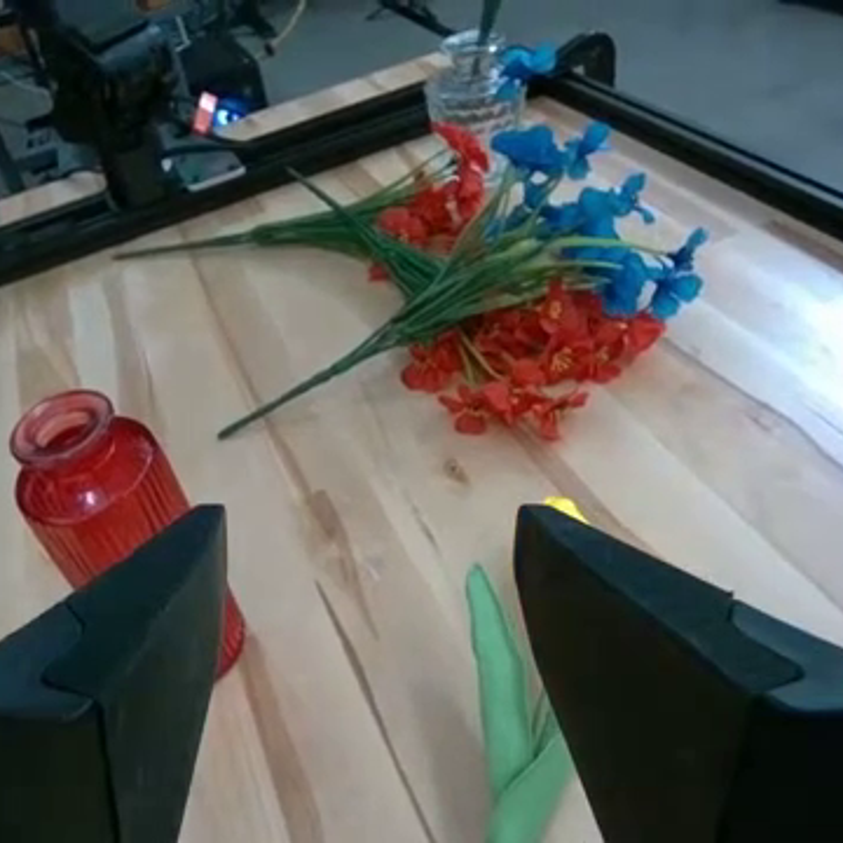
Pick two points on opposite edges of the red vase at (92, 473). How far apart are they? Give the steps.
True span ≈ 4.8 cm
Edges: (27, 517), (152, 434)
Apparent span = √((152 − 27)² + (517 − 434)²) = 150 px
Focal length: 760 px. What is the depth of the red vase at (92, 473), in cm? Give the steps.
Distance from the camera = focal length × true span ÷ apparent span = 760 × 4.8 ÷ 150 = 24.3 cm
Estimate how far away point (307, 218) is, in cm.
55.7
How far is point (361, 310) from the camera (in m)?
0.49
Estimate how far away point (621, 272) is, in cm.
38.8
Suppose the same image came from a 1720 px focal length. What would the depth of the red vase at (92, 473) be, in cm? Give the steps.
Distance from the camera = focal length × true span ÷ apparent span = 1720 × 4.8 ÷ 150 = 55.0 cm
